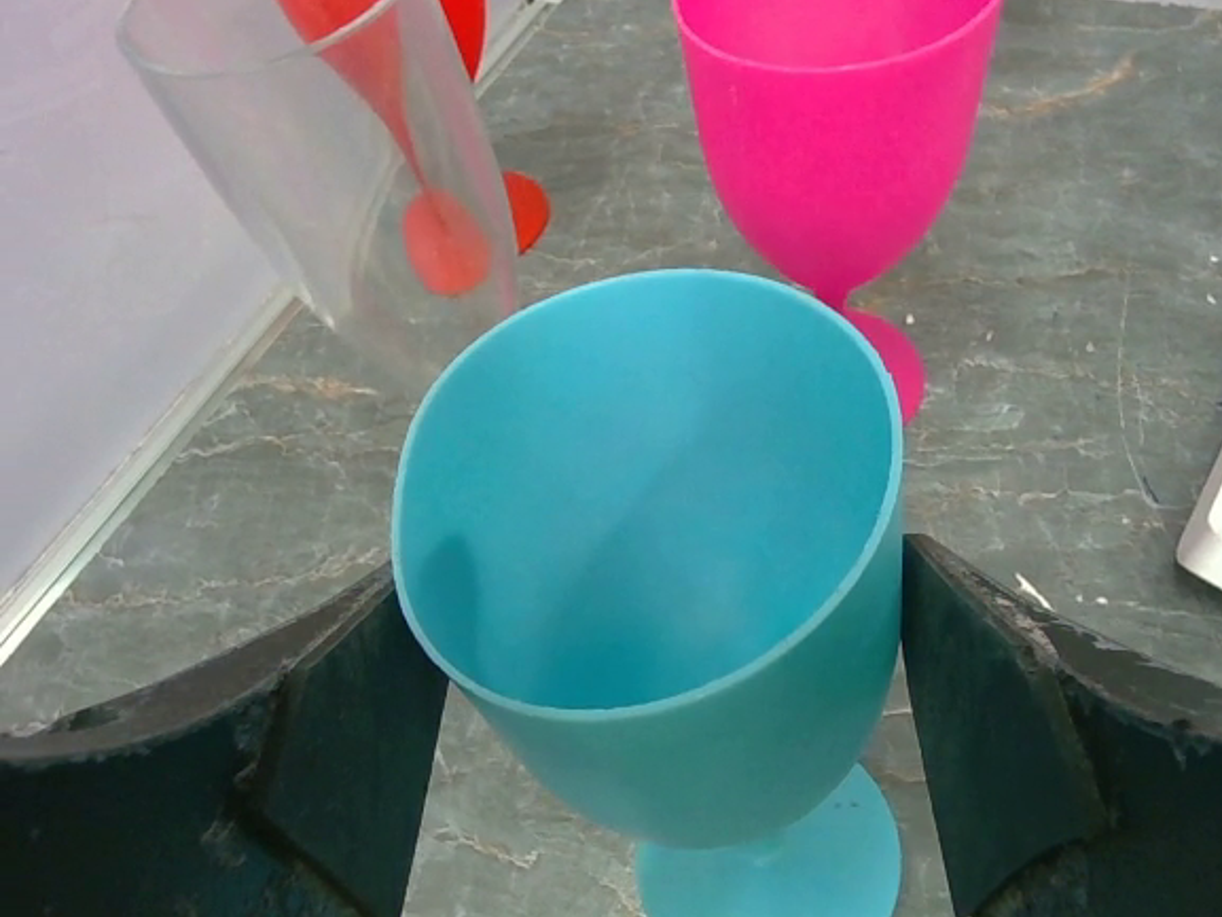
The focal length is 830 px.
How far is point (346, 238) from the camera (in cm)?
16.0
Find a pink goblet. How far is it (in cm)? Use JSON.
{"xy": [835, 166], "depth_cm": 20.7}
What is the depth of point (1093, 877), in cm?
7.6
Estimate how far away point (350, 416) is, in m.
0.361
